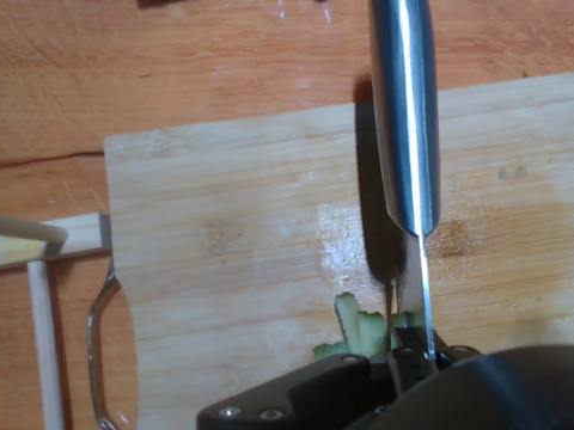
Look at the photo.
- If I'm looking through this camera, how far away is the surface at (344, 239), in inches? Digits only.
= 11
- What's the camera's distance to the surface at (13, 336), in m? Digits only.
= 0.31
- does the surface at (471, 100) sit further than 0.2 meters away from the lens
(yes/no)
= yes
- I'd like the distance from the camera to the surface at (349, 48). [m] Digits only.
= 0.32
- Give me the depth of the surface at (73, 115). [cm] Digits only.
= 33
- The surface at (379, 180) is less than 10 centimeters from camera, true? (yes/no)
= no
